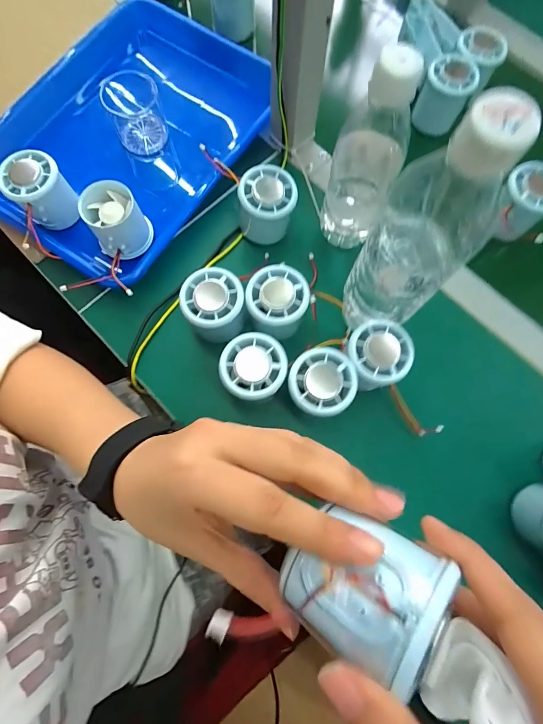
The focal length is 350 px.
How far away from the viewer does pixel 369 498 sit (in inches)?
6.06

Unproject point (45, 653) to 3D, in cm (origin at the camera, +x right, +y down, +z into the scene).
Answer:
(-13.3, 17.1, 20.7)

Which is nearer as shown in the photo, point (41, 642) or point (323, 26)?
point (41, 642)

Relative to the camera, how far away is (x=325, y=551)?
137 mm

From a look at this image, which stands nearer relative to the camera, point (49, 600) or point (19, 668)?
point (19, 668)

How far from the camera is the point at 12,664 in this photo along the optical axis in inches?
7.41

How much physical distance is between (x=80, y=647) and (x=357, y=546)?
0.786ft

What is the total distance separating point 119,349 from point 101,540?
0.20 metres

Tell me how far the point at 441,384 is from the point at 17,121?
58.3cm

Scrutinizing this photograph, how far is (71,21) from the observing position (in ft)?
1.91

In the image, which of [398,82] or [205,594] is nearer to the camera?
[398,82]

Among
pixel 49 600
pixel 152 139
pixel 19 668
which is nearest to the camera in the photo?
pixel 19 668

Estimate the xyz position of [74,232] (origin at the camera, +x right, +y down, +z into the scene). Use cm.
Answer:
(-22.1, -14.6, 39.5)

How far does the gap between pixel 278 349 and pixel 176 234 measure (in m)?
0.19

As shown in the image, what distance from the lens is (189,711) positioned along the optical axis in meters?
0.46

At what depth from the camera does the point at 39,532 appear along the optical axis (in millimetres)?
275

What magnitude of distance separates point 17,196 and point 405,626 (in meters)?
0.44

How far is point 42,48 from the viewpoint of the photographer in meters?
0.64

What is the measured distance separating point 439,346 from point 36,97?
54.7cm

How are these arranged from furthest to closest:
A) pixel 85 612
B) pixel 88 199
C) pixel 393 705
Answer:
pixel 88 199 → pixel 85 612 → pixel 393 705

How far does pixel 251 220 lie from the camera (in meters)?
0.38

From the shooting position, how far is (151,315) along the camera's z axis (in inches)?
14.47

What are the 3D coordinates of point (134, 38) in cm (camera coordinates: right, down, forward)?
(-17.3, -40.8, 44.3)
